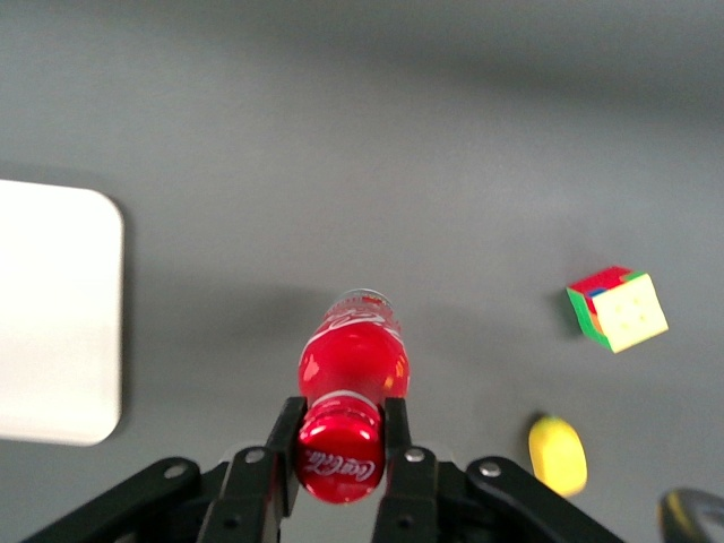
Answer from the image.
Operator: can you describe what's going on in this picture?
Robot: a black gripper reaches in from the bottom with a red bottle between its fingers, over a plain grey surface. a white rounded slab sits on the left, and a colourful puzzle cube and a small yellow object are on the right. part of a dark, curved object also pokes in at the bottom right corner.
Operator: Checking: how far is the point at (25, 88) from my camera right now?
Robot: It's roughly 38.0 cm from the lens.
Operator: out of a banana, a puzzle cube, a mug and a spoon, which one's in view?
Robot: cube
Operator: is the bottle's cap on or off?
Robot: it's on
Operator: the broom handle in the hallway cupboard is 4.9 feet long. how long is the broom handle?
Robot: the broom handle is 4.9 feet long.
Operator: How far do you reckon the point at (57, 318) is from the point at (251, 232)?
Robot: It's about 20.4 cm.
